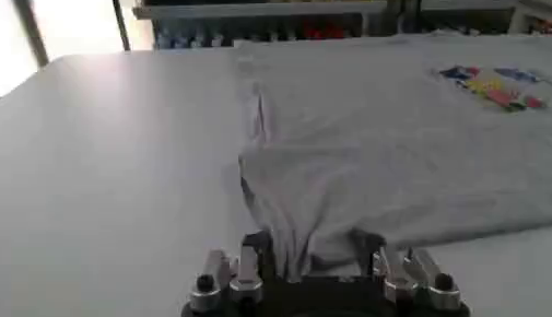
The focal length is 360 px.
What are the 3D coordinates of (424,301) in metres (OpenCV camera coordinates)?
(0.055, 0.053, 0.131)

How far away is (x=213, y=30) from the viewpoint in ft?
4.785

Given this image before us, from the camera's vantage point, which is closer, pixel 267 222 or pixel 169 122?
pixel 267 222

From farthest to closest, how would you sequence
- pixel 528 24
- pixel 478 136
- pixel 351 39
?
pixel 528 24 > pixel 351 39 > pixel 478 136

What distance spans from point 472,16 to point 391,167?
1.587 metres

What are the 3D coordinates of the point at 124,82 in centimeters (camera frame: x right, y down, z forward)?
(-19.4, -9.8, 46.9)

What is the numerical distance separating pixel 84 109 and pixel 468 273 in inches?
15.61

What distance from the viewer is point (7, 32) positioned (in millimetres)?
1861

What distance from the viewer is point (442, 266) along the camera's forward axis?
0.211m

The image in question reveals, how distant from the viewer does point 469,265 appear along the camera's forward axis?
8.33 inches

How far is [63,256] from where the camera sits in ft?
0.745

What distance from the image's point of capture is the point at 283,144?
12.86 inches

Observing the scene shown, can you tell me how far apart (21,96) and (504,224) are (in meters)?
0.512

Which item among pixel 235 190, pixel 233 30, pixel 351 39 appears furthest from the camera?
pixel 233 30

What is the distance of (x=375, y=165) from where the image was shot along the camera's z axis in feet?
0.977

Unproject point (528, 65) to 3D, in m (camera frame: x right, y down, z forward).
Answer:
(0.363, -0.134, 0.498)

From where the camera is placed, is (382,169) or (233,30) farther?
(233,30)

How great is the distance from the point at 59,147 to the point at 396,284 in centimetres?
32.2

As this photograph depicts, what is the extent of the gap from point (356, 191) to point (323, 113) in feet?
0.441

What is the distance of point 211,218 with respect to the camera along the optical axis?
0.252 metres

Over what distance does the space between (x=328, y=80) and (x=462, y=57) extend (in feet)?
0.761

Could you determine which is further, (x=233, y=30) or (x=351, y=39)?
(x=233, y=30)

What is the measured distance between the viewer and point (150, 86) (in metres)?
0.454
